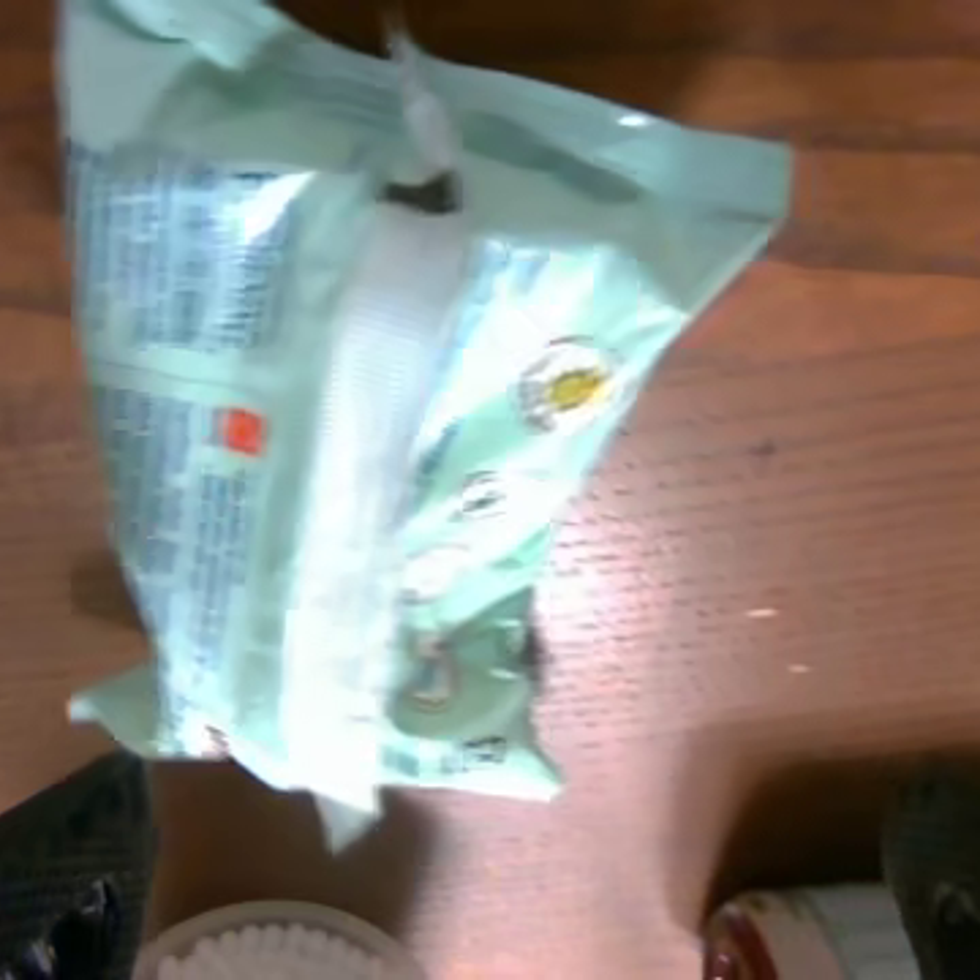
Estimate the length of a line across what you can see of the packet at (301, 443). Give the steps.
Actual size ≈ 9.8 cm
Edge pixels: (190, 757), (439, 60)
Apparent size = sqrt((439 - 190)^2 + (757 - 60)^2) = 740 px
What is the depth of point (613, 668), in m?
0.174
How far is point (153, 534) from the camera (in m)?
0.108
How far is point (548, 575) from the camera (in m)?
0.161
